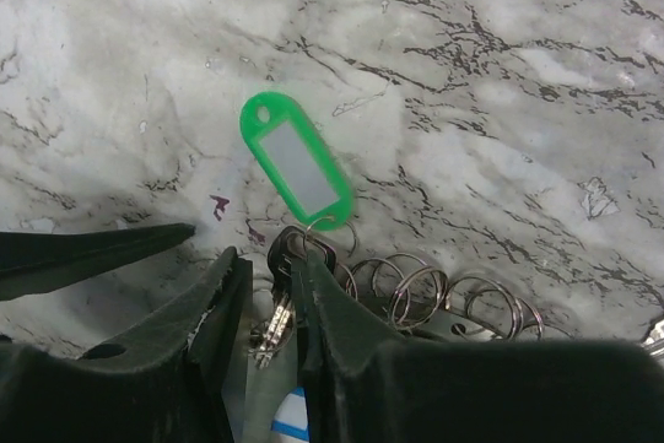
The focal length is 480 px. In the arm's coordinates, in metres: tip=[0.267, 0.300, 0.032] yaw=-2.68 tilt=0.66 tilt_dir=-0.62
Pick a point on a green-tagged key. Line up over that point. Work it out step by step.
Green-tagged key: at (282, 139)
Where the gripper would land: (289, 243)
Gap right in the image: about -0.001 m
Gap up in the image: about 0.035 m
Image right, in the arm's axes = (cos(yaw), sin(yaw)) = (cos(-2.68), sin(-2.68)) = (-0.895, -0.445)
Image up, in the arm's axes = (-sin(yaw), cos(yaw)) = (0.445, -0.895)
Move = gap right * image right + gap up * image up = -0.001 * (-0.895, -0.445) + 0.035 * (0.445, -0.895) = (0.016, -0.031) m
New position = tip + move = (0.267, 0.300) + (0.016, -0.031) = (0.283, 0.269) m
Length of the move = sqrt(0.016^2 + (-0.031)^2) = 0.035 m
Lined up already (within 0.02 m)? 0.035 >= 0.02, so no
